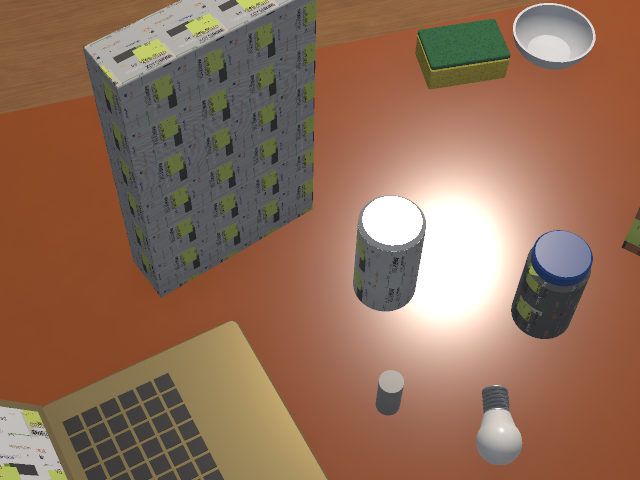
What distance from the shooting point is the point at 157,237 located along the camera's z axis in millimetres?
1030

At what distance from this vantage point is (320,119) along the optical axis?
125.5cm

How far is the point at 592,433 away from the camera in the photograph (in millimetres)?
1038

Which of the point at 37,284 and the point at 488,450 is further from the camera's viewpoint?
the point at 37,284

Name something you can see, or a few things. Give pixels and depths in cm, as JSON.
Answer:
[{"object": "can", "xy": [388, 252], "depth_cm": 101.4}, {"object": "box", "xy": [207, 128], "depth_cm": 95.7}]

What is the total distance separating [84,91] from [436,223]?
49.32 inches

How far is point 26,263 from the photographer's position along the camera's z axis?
1.136 metres

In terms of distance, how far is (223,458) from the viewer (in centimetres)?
100.4

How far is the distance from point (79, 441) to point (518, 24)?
72.2cm

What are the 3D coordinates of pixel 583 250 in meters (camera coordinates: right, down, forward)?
(0.251, 0.010, 1.015)

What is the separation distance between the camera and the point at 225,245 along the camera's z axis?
3.675 ft

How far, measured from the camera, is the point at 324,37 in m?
2.322

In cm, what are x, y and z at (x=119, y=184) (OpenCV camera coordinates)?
(-19.0, -5.3, 101.0)

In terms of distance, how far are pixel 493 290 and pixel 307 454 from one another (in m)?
0.273

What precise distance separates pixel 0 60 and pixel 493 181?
1.412 m

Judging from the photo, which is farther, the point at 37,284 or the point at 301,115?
the point at 37,284

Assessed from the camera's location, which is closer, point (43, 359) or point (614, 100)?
point (43, 359)

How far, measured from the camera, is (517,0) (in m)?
2.396
